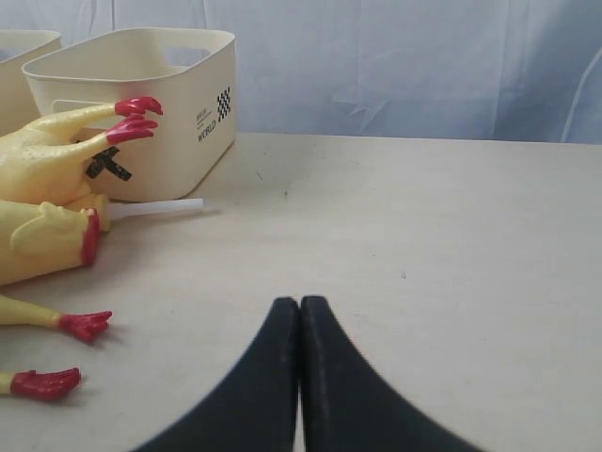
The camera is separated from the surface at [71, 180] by 443 mm.
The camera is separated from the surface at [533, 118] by 743 mm.
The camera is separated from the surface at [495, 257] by 430 mm.
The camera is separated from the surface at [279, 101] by 788 mm.
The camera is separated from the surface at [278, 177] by 571 mm.
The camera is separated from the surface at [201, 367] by 330 mm.
